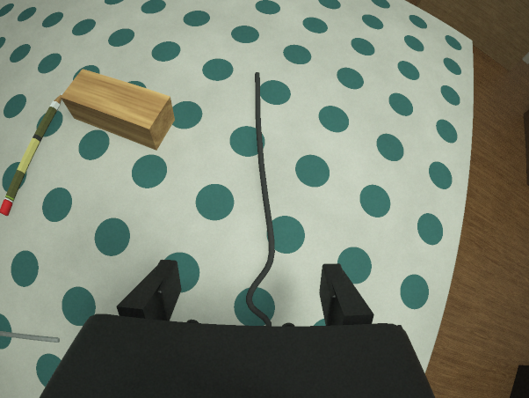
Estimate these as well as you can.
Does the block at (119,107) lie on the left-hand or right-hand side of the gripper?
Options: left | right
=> left
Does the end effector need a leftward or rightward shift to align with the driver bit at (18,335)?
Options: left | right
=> left
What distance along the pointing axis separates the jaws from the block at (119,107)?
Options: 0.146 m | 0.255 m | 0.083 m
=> 0.083 m
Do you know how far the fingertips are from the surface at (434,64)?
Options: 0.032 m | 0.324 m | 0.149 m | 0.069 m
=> 0.324 m
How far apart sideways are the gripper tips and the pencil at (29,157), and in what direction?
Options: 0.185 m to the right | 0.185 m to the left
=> 0.185 m to the left
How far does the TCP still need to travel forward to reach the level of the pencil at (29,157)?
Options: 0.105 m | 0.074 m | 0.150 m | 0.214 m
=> 0.074 m
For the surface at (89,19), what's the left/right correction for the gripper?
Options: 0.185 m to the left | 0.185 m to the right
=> 0.185 m to the left
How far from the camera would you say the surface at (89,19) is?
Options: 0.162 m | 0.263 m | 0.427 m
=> 0.263 m
